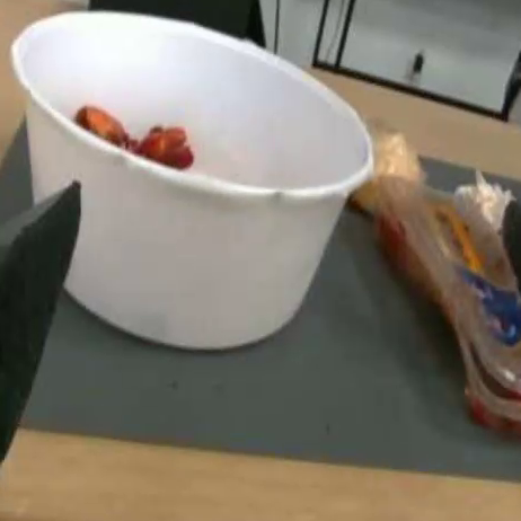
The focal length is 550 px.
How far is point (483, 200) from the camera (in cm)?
56.2
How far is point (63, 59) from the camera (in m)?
0.389
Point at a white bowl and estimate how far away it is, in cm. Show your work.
Location: (201, 257)
Opposite edges: (28, 101), (320, 258)
Size in pixels = √((320 - 28)² + (258 - 101)²) = 332 px
Physical size ≈ 17.8 cm
Distance = focal length × physical size / size in pixels = 550 × 17.8 / 332 = 29.5 cm
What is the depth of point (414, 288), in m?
0.444
